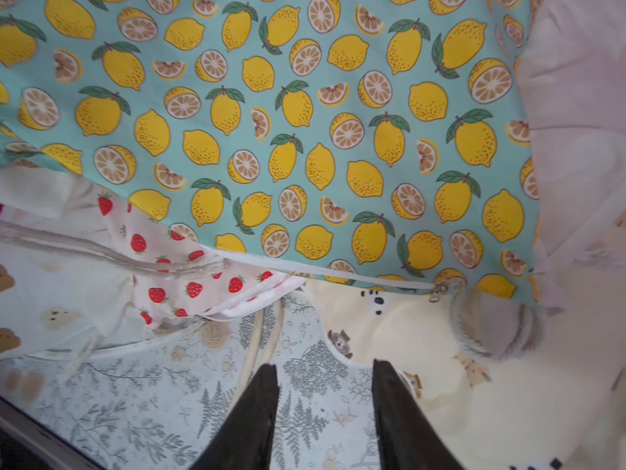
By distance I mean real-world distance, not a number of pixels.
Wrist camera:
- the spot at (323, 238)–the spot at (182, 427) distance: 12.5 inches
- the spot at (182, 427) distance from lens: 12.9 inches
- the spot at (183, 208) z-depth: 6.7 inches
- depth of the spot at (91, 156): 6.1 inches
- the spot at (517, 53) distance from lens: 6.6 inches
